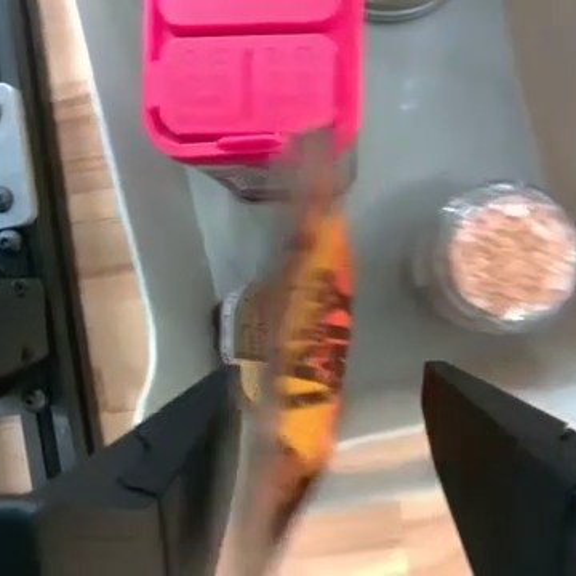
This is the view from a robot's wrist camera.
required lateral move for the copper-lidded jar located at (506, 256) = Right.
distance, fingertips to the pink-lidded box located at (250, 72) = 6.7 centimeters.
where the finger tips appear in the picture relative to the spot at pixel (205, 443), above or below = Above.
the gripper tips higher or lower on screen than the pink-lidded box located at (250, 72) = Lower.
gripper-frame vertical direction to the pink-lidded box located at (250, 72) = Up.
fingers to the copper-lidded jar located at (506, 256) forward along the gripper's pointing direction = 2.3 centimeters.
